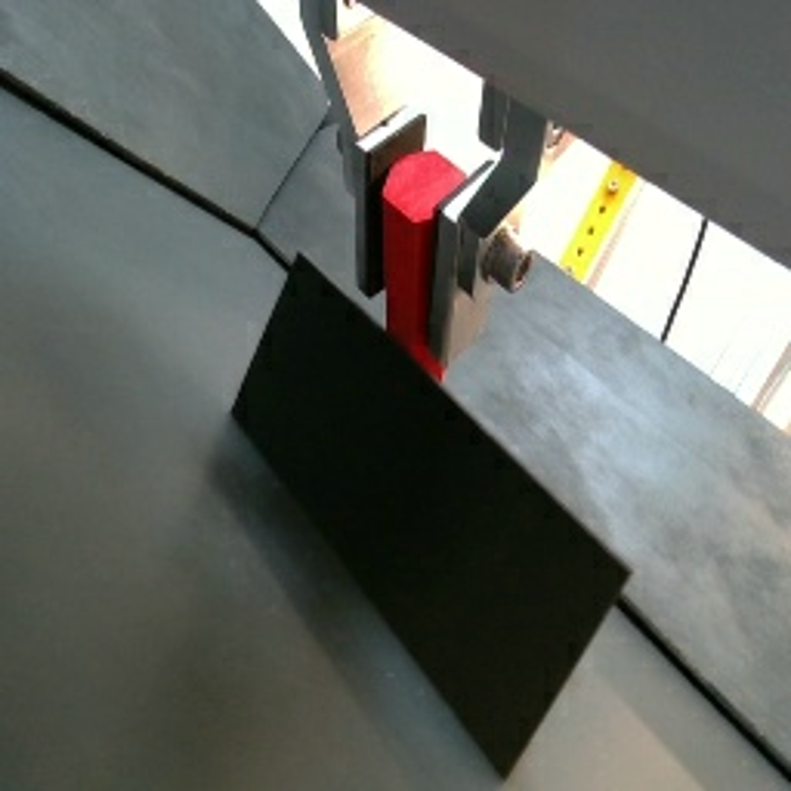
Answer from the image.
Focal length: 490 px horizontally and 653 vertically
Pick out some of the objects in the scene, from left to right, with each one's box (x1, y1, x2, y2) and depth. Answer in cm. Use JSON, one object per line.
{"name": "black rectangular panel", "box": [0, 0, 328, 229], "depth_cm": 44.0}
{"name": "black rectangular panel", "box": [235, 260, 627, 772], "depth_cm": 12.0}
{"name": "yellow perforated strip", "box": [559, 161, 637, 281], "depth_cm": 50.3}

